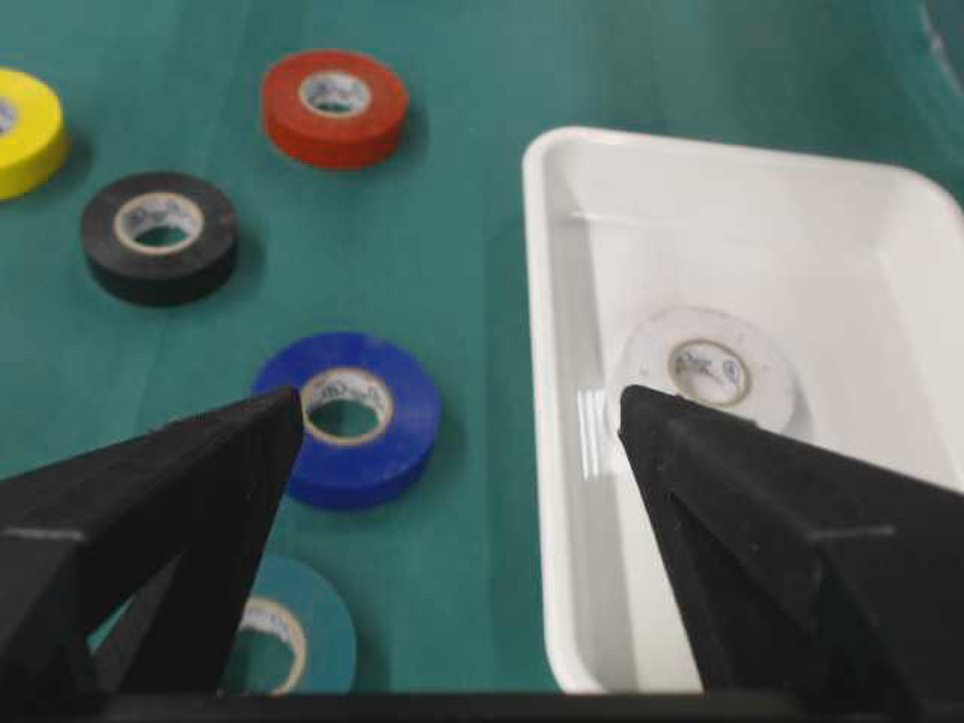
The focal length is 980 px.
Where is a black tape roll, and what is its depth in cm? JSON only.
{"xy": [139, 271], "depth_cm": 39.6}
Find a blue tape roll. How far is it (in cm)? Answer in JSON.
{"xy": [363, 470], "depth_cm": 35.7}
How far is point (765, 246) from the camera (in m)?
0.494
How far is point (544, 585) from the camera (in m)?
0.324
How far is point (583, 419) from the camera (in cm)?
40.7
